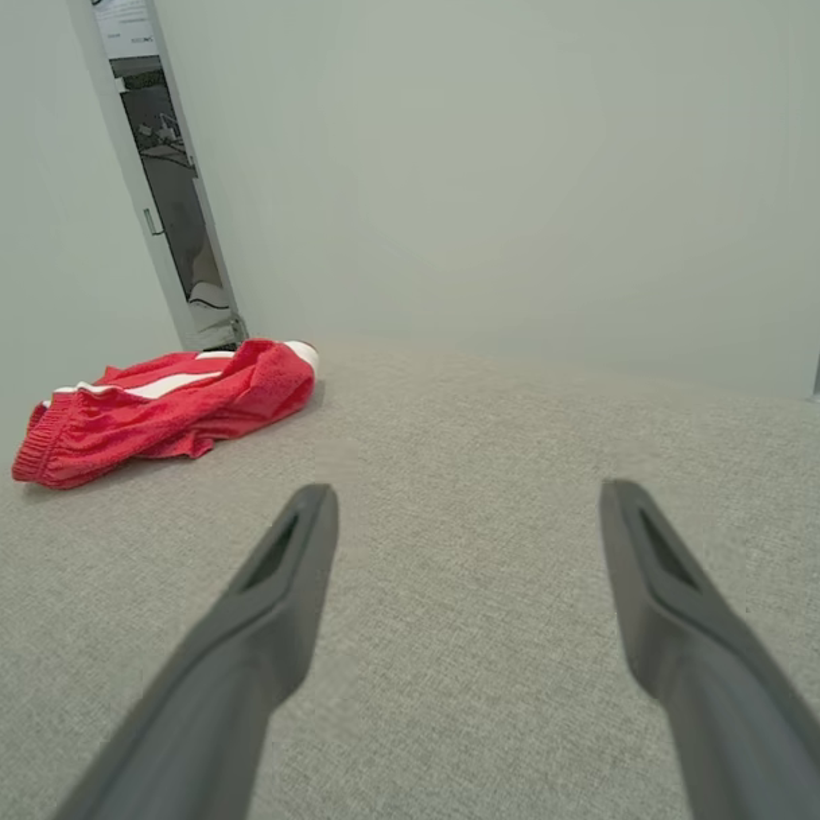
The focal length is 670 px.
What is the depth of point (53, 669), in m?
0.303
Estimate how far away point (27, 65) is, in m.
0.770
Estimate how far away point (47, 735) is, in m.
0.274
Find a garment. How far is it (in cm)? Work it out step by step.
Pixel: (159, 408)
Opposite edges: (23, 443), (315, 373)
Size in the image = sqrt((315 - 23)^2 + (443 - 373)^2) = 300 px
Physical size: about 19.2 cm
Depth = focal length * physical size / size in the image = 670 * 19.2 / 300 = 42.9 cm
